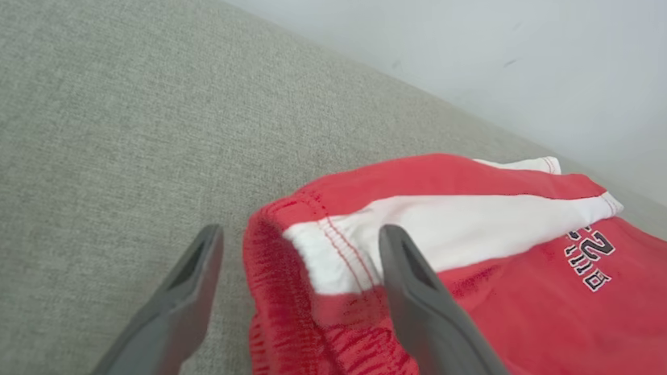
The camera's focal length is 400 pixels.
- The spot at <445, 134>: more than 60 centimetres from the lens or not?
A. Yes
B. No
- B
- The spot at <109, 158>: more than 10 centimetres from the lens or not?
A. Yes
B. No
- A
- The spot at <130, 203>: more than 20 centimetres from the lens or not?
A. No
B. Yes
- A
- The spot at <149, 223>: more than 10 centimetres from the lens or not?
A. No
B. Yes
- B
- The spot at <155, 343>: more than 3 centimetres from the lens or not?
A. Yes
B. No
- A
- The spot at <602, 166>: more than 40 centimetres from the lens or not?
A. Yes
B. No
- A
